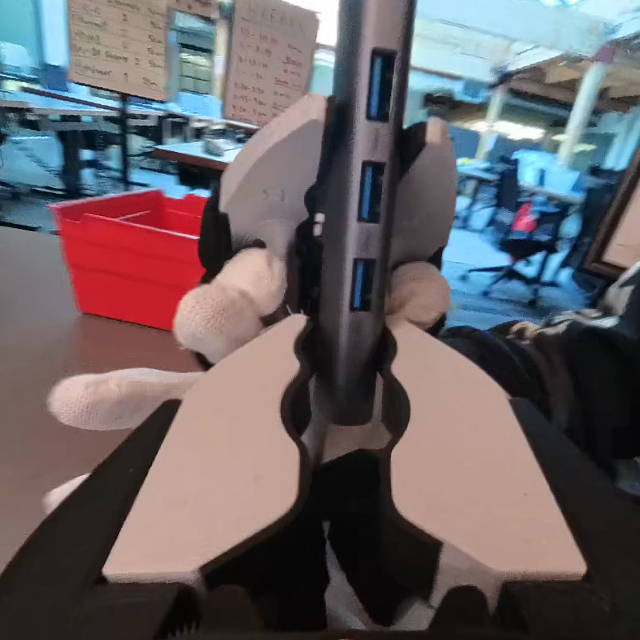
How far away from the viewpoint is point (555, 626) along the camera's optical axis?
0.052m

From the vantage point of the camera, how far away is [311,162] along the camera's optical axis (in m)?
0.115

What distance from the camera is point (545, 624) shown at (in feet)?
0.170

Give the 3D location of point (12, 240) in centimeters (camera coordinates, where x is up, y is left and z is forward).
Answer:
(10.0, 40.6, 65.2)

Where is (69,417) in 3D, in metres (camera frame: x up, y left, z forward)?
(-0.031, 0.075, 0.143)

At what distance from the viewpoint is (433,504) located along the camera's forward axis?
69mm

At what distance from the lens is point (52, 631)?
56mm

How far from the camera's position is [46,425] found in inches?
12.09

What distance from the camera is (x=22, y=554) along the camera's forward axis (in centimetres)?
6.6

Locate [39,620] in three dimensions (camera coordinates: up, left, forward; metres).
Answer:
(-0.038, 0.035, 0.057)

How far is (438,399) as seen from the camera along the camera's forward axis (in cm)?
9.1

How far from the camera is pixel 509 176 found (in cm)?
337.8
